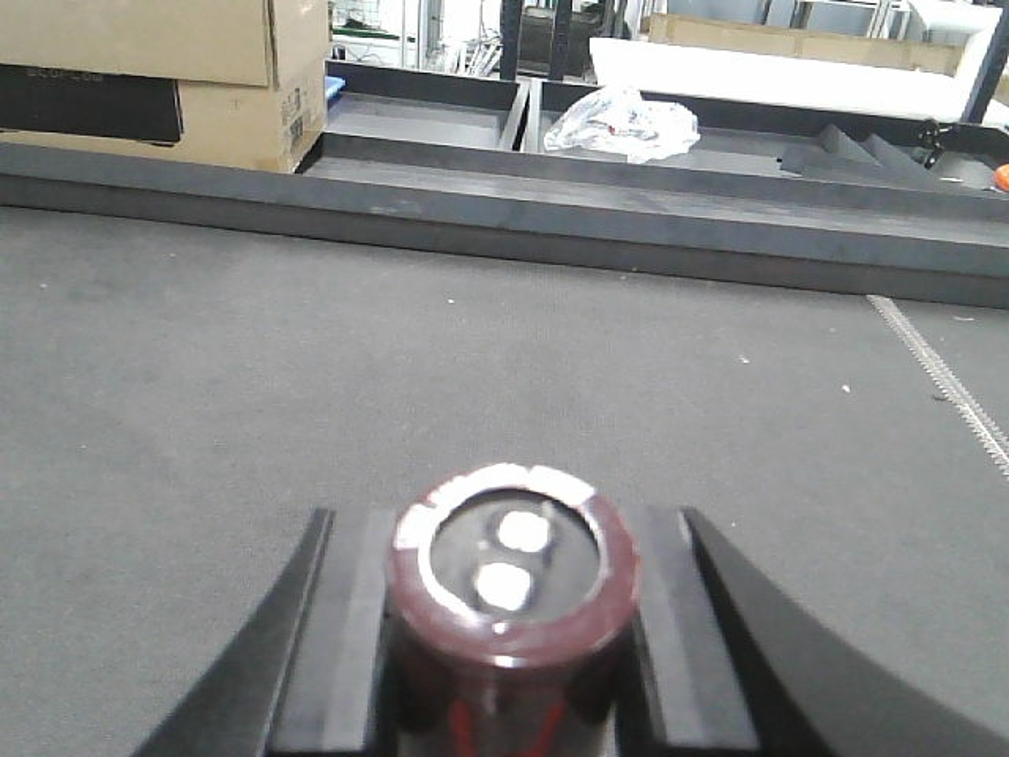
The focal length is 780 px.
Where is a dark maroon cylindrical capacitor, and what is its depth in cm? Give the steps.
Position in the image: (513, 563)
Edges: (391, 610), (634, 610)
Span in pixels = 634 - 391 = 243 px
True span ≈ 2.6 cm
Depth = focal length · true span / span in pixels = 780 · 2.6 / 243 = 8.3 cm
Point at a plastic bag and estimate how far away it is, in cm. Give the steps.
Position in the image: (610, 119)
Edges: (564, 115), (699, 135)
Span in pixels = √((699 - 564)² + (135 - 115)²) = 136 px
True span ≈ 27.3 cm
Depth = focal length · true span / span in pixels = 780 · 27.3 / 136 = 156.6 cm
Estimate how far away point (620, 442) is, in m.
0.640
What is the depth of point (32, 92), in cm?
86.0
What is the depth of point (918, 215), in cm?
110.3
